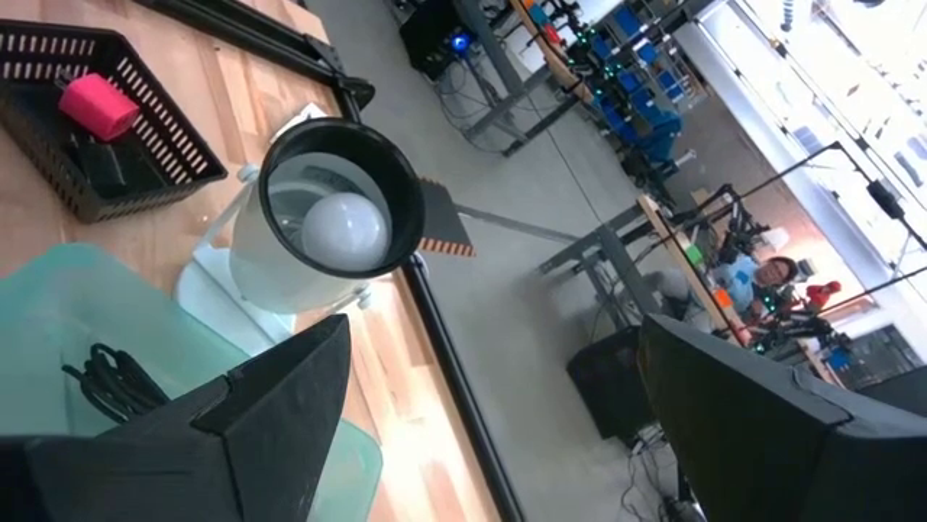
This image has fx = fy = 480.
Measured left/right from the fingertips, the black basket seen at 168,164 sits 27 centimeters left.
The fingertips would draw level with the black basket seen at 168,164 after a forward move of 32 centimeters.
